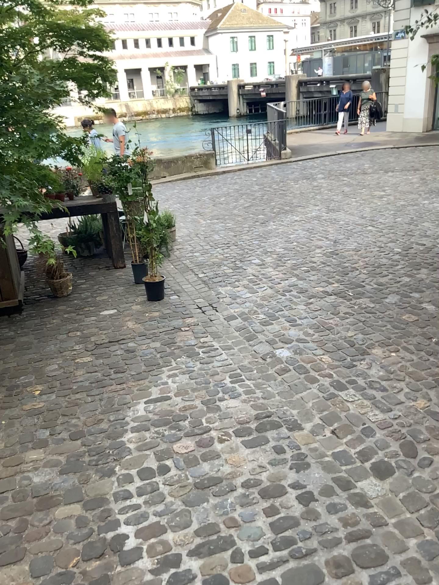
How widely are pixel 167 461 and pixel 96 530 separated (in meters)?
0.45

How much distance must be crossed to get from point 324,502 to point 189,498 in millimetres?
554

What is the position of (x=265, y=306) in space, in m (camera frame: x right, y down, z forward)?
(0.39, 0.17, 4.03)

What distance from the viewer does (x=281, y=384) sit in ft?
9.41

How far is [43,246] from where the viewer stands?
2732 millimetres

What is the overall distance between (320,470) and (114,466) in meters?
0.94

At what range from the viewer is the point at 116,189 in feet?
15.1

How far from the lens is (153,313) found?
4.10 metres

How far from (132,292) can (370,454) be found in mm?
2932

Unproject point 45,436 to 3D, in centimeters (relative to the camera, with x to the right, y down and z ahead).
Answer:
(-89, 78, 252)

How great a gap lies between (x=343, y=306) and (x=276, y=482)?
2043 mm

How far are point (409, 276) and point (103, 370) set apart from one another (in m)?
2.80

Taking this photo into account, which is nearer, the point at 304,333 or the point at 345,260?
the point at 304,333

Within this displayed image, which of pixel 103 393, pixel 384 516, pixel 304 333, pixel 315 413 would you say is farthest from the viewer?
pixel 304 333

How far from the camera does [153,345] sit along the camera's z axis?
352 cm

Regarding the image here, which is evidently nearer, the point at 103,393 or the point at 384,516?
the point at 384,516

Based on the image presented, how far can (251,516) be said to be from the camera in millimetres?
1929

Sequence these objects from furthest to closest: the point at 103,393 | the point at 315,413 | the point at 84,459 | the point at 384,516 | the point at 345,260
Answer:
the point at 345,260
the point at 103,393
the point at 315,413
the point at 84,459
the point at 384,516

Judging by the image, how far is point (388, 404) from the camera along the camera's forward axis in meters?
2.57

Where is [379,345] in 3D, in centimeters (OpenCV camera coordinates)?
(106, 39, 322)

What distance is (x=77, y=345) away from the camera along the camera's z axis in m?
3.58

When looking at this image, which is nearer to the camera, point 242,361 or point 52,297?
point 242,361

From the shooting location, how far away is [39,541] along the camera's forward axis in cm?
188
